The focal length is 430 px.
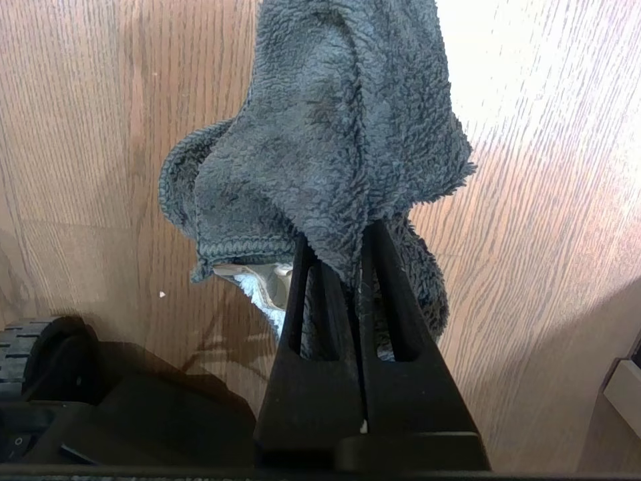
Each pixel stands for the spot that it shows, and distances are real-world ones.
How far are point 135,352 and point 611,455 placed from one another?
2.157 ft

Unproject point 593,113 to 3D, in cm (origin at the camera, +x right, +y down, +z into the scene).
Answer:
(26.3, -12.2, 42.4)

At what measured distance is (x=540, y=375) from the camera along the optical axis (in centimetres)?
55.2

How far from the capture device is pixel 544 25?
393mm

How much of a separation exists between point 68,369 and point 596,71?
63.2 cm

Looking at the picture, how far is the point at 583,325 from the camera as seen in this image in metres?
0.519

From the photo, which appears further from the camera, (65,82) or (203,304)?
(203,304)

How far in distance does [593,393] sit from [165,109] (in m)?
0.615

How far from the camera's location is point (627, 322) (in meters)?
0.515

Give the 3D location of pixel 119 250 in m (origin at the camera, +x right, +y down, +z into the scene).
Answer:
(-0.235, 0.011, 0.495)

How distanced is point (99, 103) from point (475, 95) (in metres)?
0.372

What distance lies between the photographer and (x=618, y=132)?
16.98 inches

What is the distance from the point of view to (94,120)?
17.17 inches

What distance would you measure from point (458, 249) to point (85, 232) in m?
0.422

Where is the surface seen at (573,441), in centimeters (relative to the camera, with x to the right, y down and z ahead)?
(34.3, 27.3, 59.4)

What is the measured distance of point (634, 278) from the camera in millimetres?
493

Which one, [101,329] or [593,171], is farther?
[101,329]

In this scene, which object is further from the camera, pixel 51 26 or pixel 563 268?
pixel 563 268

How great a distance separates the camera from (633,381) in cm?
51.2

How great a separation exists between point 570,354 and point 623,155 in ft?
0.803

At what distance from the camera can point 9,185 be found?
0.466m
